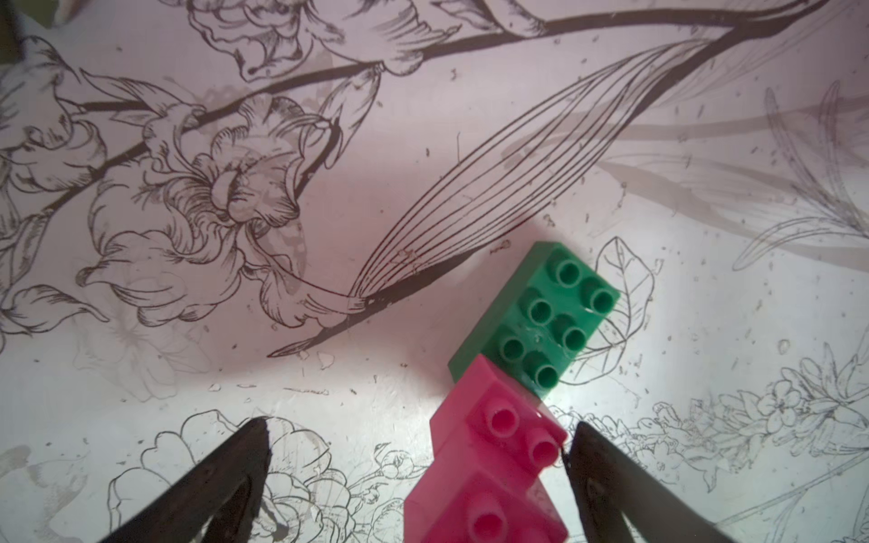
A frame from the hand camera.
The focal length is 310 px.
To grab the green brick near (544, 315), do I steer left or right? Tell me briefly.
right
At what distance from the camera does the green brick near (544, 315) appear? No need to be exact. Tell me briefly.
Close to 11 cm.
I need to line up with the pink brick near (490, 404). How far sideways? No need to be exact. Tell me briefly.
It comes to 2 cm right.
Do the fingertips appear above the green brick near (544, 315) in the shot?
No.
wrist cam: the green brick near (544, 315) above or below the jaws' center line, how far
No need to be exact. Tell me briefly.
Move 2 cm up.
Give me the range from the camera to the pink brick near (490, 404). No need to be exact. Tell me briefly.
Roughly 9 cm from the viewpoint.
